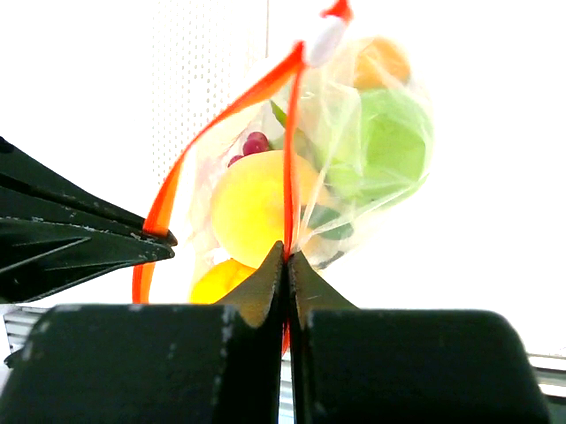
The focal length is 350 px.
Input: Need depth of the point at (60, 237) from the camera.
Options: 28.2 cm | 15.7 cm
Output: 15.7 cm
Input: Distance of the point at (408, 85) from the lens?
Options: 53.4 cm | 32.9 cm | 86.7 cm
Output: 32.9 cm
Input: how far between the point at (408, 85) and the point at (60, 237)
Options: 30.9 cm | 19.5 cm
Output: 30.9 cm
